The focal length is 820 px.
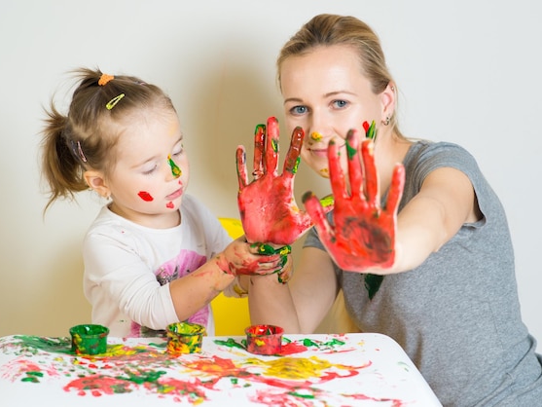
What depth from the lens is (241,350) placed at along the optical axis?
1.24m

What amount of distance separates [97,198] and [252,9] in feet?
2.02

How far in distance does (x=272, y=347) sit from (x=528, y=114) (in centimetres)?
117

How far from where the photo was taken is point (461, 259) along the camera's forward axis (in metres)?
1.51

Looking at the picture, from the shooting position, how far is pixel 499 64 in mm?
2062

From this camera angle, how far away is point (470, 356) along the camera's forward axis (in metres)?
1.52

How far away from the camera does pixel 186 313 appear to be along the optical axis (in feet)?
4.72

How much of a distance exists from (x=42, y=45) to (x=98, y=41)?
0.45ft

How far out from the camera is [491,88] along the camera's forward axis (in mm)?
2070

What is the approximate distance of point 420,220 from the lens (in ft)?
3.60

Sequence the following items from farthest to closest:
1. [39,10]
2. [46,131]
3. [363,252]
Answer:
[39,10], [46,131], [363,252]

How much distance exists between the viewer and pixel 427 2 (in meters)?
2.03

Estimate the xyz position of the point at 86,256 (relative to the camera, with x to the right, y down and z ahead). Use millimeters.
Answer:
(-348, 100, 1539)

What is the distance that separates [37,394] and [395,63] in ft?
4.37

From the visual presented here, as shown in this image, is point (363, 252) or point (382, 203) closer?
point (363, 252)

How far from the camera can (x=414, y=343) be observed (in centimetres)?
156

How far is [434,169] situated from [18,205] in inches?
45.2

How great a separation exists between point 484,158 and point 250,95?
620mm

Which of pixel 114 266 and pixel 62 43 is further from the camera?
pixel 62 43

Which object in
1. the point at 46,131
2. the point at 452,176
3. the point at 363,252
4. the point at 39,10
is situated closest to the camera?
the point at 363,252

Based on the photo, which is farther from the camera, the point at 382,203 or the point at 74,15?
the point at 74,15

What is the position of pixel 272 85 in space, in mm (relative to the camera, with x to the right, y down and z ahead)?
(5, -299, 2064)

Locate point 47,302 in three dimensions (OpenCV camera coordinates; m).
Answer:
(-0.59, 0.26, 2.14)
